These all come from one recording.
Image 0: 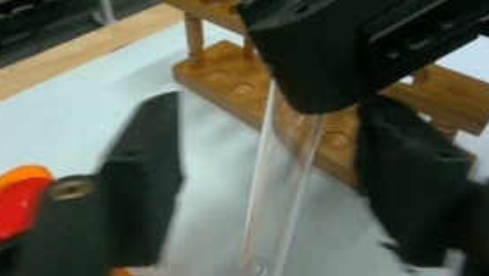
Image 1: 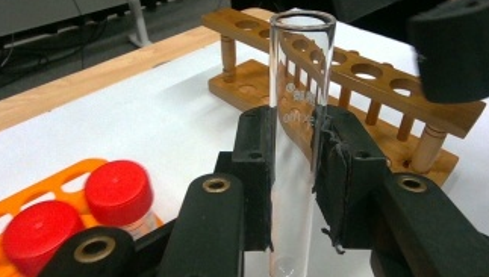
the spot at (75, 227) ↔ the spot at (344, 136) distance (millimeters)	82
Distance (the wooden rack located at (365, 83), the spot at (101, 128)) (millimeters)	245
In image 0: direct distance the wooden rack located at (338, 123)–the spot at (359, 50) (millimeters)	210
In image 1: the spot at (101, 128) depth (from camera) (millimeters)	324
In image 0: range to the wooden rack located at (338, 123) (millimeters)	280
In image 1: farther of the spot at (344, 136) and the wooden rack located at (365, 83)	wooden rack located at (365, 83)
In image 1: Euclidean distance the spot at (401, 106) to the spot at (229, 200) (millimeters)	173
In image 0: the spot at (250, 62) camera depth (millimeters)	342
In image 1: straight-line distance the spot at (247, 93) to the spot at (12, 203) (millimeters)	211
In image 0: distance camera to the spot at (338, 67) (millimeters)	76
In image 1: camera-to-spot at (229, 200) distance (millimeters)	66
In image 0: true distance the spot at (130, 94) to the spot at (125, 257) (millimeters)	275
